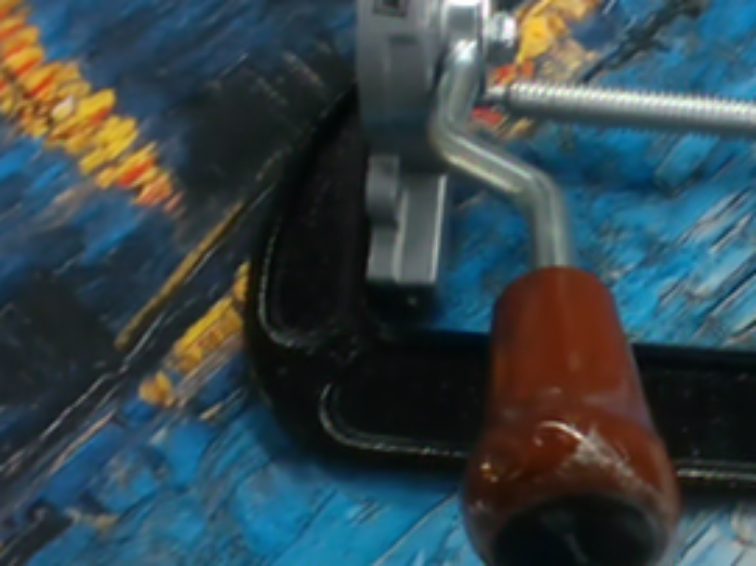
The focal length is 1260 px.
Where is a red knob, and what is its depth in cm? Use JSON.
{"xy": [567, 494], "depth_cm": 21.4}
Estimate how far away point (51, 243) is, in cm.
43.0
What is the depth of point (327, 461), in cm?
39.9
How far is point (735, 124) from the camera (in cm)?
41.5
